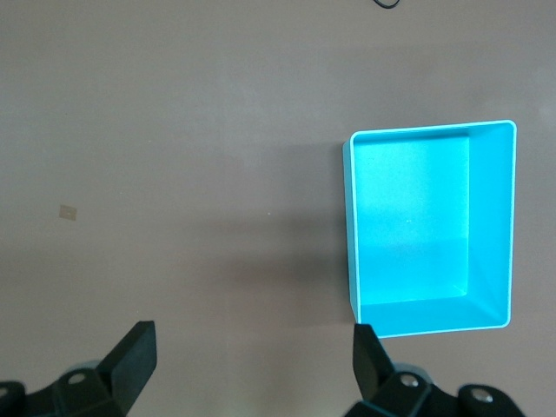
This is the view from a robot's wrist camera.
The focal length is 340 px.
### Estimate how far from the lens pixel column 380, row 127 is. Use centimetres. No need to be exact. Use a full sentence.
The camera is separated from pixel column 380, row 127 by 58 cm.

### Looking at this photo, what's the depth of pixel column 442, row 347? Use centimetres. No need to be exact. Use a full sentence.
Measured from the camera, pixel column 442, row 347 is 64 cm away.

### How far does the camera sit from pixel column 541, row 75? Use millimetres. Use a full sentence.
The distance between the lens and pixel column 541, row 75 is 569 mm.

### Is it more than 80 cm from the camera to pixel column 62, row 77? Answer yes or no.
No

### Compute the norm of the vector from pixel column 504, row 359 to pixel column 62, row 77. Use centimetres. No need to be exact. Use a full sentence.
Between pixel column 504, row 359 and pixel column 62, row 77, the distance is 95 cm.

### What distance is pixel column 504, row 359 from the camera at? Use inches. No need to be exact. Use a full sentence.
Relative to the camera, pixel column 504, row 359 sits at a depth of 25 in.

